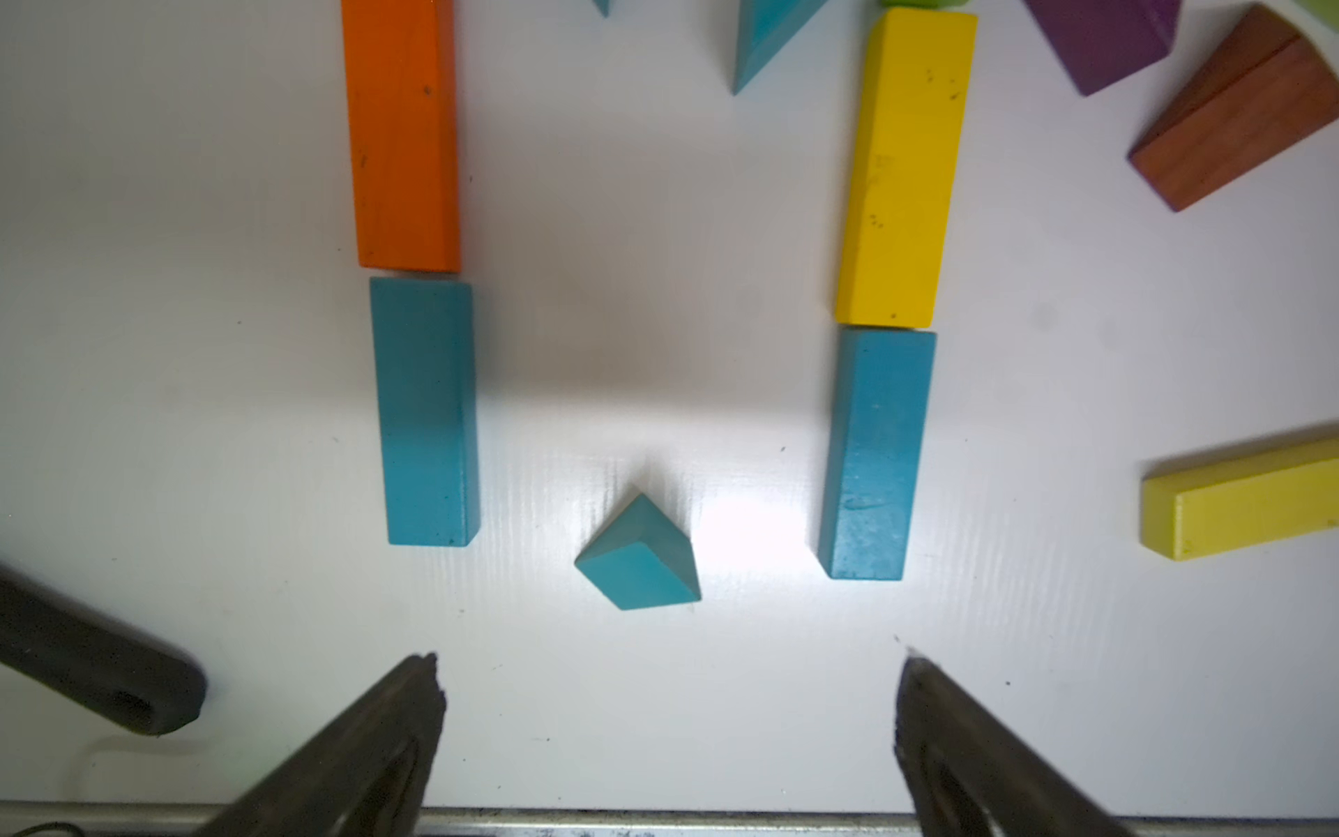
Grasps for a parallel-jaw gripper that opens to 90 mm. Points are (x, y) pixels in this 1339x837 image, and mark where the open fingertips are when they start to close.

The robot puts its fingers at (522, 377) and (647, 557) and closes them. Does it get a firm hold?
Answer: No

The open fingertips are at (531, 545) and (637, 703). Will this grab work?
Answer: No

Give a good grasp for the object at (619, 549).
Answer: [[552, 536], [729, 557]]

